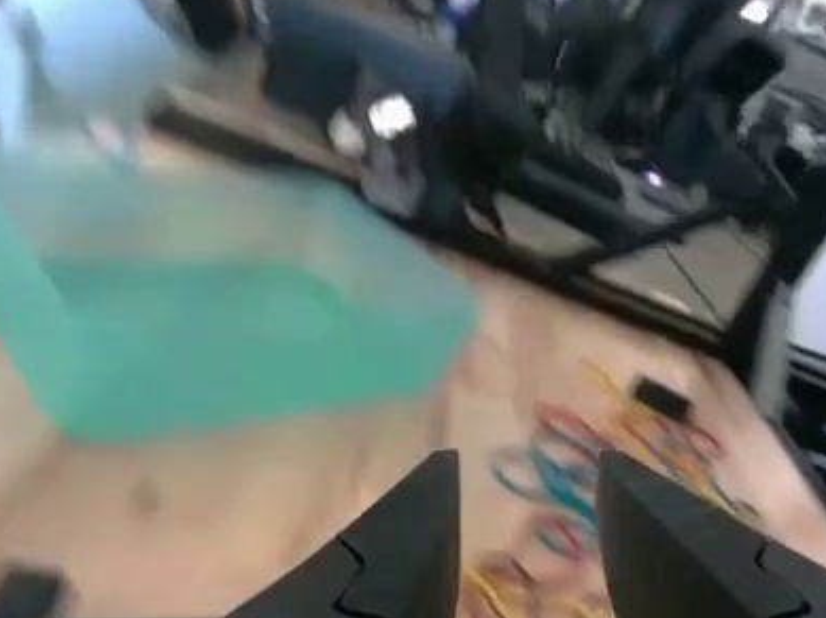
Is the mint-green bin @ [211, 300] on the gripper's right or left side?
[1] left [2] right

1

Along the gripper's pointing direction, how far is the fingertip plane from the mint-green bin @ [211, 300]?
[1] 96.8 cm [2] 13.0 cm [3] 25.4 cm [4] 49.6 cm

3

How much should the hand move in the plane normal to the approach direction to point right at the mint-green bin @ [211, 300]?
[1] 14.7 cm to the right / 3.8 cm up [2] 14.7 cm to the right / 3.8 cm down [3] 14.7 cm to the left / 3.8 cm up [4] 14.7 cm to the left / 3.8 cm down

4

